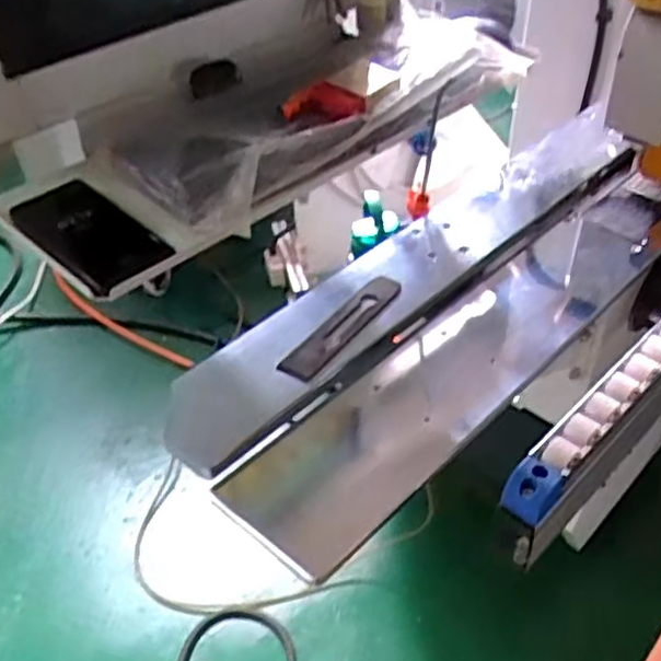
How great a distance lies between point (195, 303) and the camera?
2.199m

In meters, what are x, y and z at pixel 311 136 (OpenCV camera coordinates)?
(-0.017, -0.182, 0.709)

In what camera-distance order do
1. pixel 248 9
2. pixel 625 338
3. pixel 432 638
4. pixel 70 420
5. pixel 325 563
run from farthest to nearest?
pixel 70 420 → pixel 325 563 → pixel 432 638 → pixel 625 338 → pixel 248 9

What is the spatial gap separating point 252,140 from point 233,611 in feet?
3.750

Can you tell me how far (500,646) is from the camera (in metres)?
1.415

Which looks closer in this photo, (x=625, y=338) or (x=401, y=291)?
(x=401, y=291)

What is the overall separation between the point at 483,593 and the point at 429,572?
0.374 ft

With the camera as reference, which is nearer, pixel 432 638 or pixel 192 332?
pixel 432 638

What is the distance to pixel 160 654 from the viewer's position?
151.0 centimetres

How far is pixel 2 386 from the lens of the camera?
2.100m

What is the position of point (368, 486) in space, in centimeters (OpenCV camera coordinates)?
(8.2, 33.4, 156.2)

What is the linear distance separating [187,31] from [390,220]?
19.98 inches

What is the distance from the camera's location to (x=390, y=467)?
5.062ft

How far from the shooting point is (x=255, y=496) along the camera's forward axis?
1558mm

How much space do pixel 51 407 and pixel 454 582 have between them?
120.1 cm

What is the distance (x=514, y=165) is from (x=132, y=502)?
1.260 metres

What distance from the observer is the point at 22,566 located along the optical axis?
1687mm

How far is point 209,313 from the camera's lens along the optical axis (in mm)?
2197

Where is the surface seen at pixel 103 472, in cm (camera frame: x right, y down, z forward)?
(-56.8, 35.8, 188.1)

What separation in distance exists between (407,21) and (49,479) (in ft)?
4.726

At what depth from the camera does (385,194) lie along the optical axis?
2198 millimetres

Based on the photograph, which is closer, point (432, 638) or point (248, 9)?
point (248, 9)

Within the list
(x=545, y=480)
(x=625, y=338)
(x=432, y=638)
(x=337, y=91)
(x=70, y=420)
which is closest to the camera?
(x=545, y=480)
